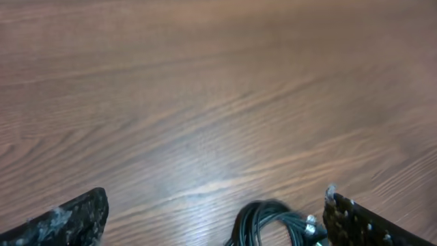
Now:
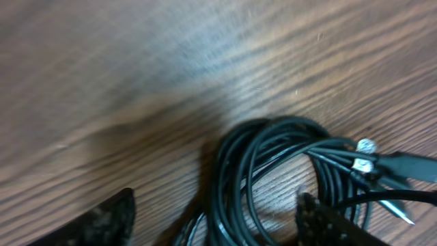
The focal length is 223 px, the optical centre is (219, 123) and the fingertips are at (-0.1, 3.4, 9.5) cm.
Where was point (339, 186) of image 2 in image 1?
[301, 242]
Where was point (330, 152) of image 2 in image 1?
[294, 219]
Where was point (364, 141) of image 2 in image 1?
[310, 215]
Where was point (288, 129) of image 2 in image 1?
[272, 206]
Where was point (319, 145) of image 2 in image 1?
[286, 215]
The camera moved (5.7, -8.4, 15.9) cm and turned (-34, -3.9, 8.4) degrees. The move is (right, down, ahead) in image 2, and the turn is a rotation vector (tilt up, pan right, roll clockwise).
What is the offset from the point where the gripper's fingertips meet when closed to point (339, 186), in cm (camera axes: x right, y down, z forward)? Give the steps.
In image 1: (301, 242)
Lens distortion: small
With the camera's turn undone = (301, 242) rotated by (34, 3.9, -8.4) degrees = (316, 88)
Parallax in y = 88 - 186 = -98 px
Pixels from centre = 88 - 123 = -35 px
Depth = (focal length × move down - pixels from centre × move ahead) / parallax = (223 × (-8.4) - (-35) × 15.9) / (-98) = (-1873.2 - (-556.5)) / (-98) = -1316.7 / (-98) = 13.4 cm
Right of the camera = (x - centre x) × depth / focal length = (339 - 219) × 13.4 / 223 = 7.2 cm
Down from the camera = (y - centre y) × depth / focal length = (186 - 123) × 13.4 / 223 = 3.8 cm
Offset = (right, down, depth) - fingertips = (7.2, 3.8, 13.4) - (-0.1, 3.4, 9.5) = (7.3, 0.4, 3.9) cm
Between the fingers? no
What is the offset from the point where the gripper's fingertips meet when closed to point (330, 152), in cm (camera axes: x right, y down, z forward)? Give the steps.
In image 1: (294, 219)
Lens distortion: small
With the camera's turn undone = (294, 219) rotated by (34, 3.9, -8.4) degrees = (310, 69)
Parallax in y = 69 - 152 = -83 px
Pixels from centre = 69 - 123 = -54 px
Depth = (focal length × move down - pixels from centre × move ahead) / parallax = (223 × (-8.4) - (-54) × 15.9) / (-83) = (-1873.2 - (-858.6)) / (-83) = -1014.6 / (-83) = 12.2 cm
Right of the camera = (x - centre x) × depth / focal length = (330 - 219) × 12.2 / 223 = 6.1 cm
Down from the camera = (y - centre y) × depth / focal length = (152 - 123) × 12.2 / 223 = 1.6 cm
Offset = (right, down, depth) - fingertips = (6.1, 1.6, 12.2) - (-0.1, 3.4, 9.5) = (6.2, -1.8, 2.7) cm
Between the fingers? no
